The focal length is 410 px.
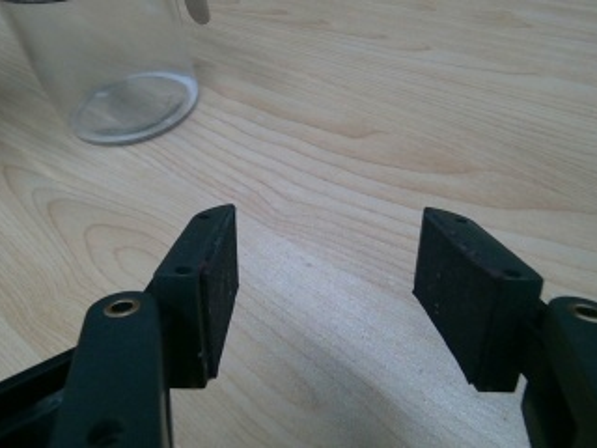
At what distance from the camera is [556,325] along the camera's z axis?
0.06 metres

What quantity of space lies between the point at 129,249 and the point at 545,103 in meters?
0.22

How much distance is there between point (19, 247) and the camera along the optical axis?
0.569ft

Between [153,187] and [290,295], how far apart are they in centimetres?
9.0

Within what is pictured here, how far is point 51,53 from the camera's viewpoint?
175 mm

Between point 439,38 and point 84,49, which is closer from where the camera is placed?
point 84,49

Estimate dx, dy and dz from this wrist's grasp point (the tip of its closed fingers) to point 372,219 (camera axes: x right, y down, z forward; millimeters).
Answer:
(24, -8, 61)

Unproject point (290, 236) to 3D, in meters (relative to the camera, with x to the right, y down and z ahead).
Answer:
(-0.004, 0.005, 0.169)

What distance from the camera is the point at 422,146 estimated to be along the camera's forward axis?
0.661ft

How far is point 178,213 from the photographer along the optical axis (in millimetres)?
181

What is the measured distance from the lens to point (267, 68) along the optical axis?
10.20 inches

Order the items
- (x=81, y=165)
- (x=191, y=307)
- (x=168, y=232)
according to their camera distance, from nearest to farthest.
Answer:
(x=191, y=307)
(x=168, y=232)
(x=81, y=165)

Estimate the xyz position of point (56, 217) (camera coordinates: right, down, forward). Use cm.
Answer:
(-11.1, -0.3, 18.4)

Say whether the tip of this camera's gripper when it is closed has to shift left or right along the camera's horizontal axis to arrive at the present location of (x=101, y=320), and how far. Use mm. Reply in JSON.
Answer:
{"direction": "left", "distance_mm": 39}

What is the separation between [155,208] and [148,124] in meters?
0.06

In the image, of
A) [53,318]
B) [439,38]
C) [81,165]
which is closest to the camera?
[53,318]

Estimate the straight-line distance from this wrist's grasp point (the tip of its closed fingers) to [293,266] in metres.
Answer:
0.05

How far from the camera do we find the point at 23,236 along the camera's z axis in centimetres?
17.8

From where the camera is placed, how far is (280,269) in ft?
0.52

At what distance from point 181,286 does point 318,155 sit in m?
0.14

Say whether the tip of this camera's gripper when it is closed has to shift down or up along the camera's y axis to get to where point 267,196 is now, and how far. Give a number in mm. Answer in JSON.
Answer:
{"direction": "up", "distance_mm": 19}

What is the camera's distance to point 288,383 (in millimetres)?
130

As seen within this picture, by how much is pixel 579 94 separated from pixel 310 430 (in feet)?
0.74

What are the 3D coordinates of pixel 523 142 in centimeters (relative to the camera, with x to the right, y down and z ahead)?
(11.0, -4.0, 19.9)

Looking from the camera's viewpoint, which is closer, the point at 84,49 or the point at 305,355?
the point at 305,355

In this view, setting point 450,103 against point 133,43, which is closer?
point 133,43

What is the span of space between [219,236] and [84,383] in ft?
0.13
